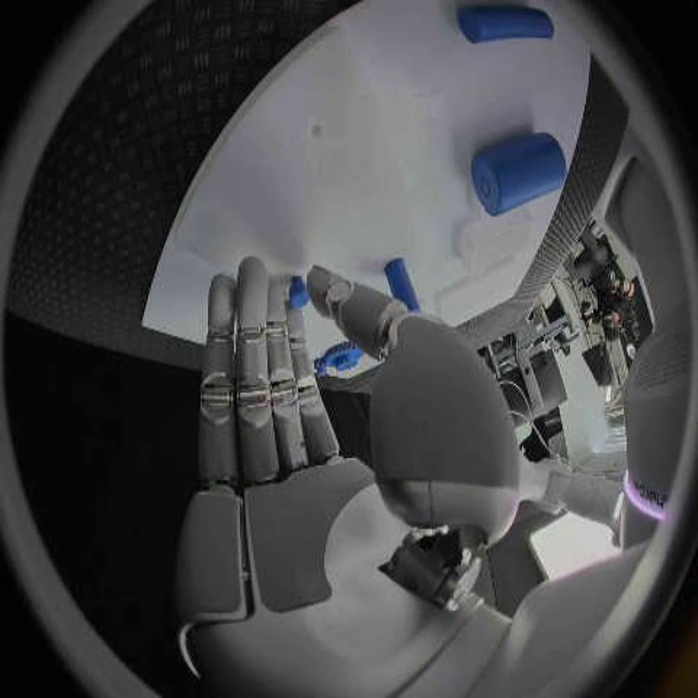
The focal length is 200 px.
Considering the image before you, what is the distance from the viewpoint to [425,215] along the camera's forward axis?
0.404ft

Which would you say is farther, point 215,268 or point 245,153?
point 215,268

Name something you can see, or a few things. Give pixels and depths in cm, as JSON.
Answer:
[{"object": "small blue peg", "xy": [399, 285], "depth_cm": 14.0}]

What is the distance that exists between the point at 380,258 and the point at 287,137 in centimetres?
10.3

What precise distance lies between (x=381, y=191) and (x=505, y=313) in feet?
1.516

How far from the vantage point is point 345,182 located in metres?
0.094

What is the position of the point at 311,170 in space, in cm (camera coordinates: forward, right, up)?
(8.4, -1.6, 7.2)

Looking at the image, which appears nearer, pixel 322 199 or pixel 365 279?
pixel 322 199

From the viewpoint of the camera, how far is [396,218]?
12.2 cm

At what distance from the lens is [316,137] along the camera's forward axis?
0.071 m

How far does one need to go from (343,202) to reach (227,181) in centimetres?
6.6

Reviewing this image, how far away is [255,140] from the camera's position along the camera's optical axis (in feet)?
0.206

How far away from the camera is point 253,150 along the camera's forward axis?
0.067m

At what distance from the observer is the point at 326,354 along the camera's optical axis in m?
0.281

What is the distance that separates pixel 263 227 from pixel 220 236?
28 millimetres

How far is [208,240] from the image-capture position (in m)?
0.096

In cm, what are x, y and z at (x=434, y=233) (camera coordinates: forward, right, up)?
(13.9, 7.4, 7.4)

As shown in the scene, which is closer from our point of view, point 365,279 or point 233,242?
point 233,242
